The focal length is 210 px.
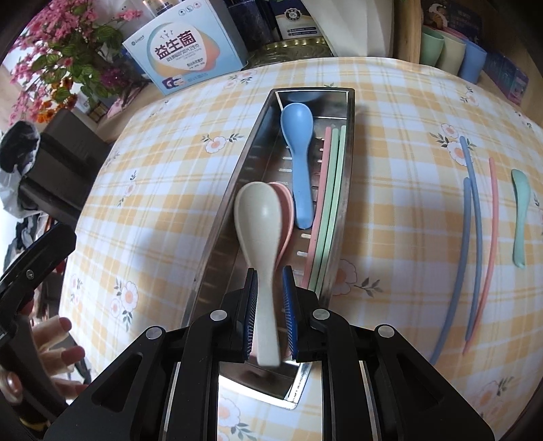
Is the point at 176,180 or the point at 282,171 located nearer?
the point at 282,171

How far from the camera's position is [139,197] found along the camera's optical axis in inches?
10.56

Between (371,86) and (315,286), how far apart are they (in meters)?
0.278

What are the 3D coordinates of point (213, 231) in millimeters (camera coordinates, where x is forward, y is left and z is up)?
(155, 41, -5)

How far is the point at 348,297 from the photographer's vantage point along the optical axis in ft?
0.477

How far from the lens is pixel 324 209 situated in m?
0.175

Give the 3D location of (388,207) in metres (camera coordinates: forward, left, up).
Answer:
(0.161, -0.104, 0.016)

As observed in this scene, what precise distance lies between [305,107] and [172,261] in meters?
0.223

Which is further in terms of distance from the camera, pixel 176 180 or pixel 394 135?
pixel 176 180

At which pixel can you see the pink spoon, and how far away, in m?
[286, 210], 0.170 m

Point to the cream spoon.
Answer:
[260, 216]

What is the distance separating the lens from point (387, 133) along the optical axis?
189 mm

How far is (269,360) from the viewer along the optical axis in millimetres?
124

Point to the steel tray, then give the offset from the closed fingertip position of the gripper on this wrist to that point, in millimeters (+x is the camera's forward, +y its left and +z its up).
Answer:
(234, 190), offset (36, 28, 65)

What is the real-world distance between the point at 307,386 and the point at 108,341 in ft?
0.864

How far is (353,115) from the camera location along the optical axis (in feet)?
0.528

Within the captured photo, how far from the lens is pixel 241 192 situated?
172 millimetres

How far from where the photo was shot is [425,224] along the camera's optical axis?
0.145m

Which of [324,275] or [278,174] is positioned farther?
[278,174]

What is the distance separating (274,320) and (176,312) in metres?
0.107
